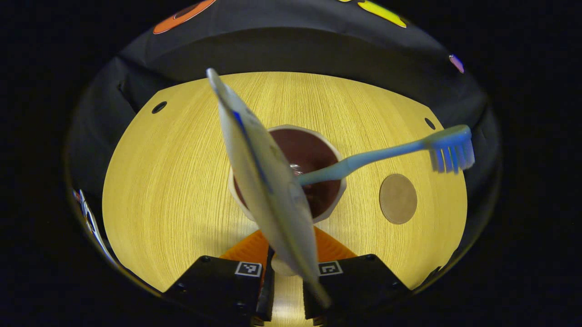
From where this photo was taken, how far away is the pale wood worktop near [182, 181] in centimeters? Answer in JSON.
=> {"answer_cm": 17.2}
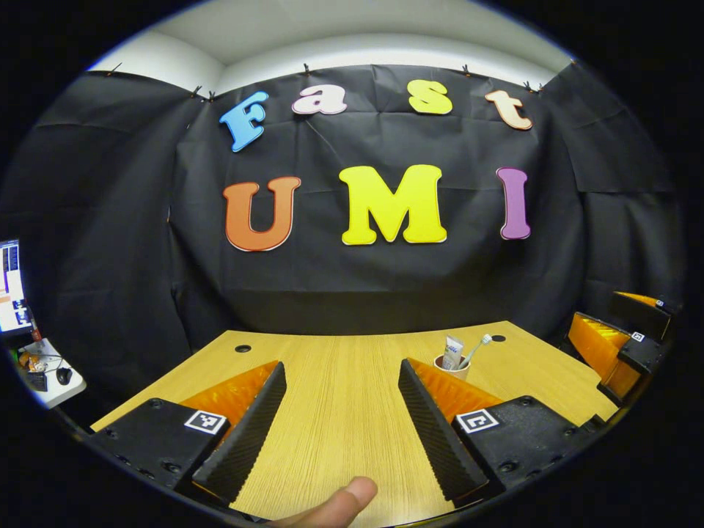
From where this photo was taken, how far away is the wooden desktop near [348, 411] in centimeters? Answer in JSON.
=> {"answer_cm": 41.3}
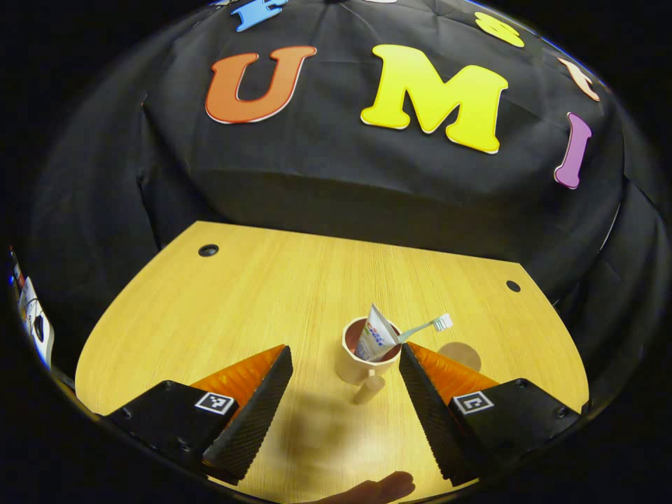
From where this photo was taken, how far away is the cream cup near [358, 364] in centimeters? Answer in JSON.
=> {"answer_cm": 20.5}
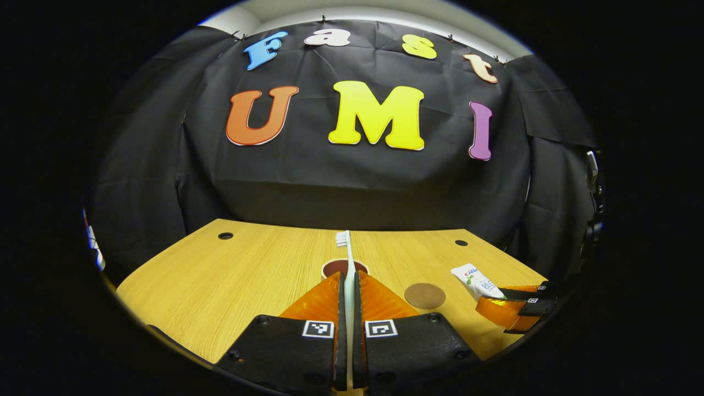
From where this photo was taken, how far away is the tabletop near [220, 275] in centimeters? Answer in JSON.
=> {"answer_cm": 26.4}
